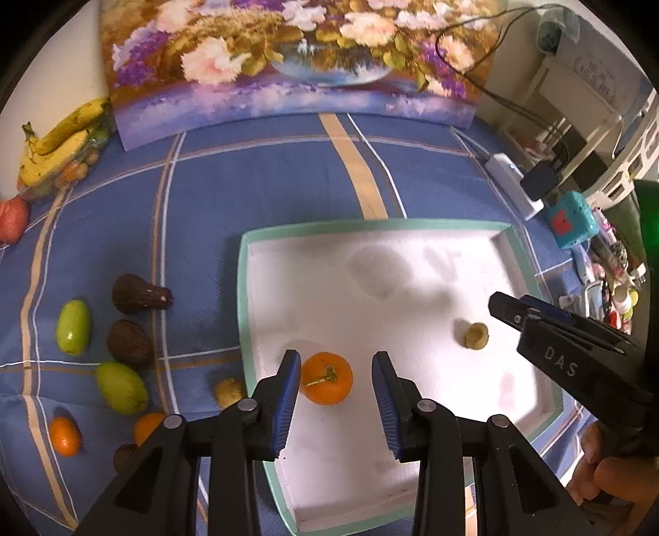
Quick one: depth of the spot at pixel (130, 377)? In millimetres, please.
Approx. 130mm.
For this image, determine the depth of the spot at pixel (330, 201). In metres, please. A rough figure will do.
Approx. 0.23m.
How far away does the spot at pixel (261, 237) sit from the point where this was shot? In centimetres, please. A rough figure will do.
Approx. 18cm.
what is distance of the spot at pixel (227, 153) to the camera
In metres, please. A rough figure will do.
Approx. 0.24m.
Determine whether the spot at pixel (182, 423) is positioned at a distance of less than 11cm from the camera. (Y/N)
Y.
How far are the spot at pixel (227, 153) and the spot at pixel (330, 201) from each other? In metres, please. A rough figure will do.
Approx. 0.14m.
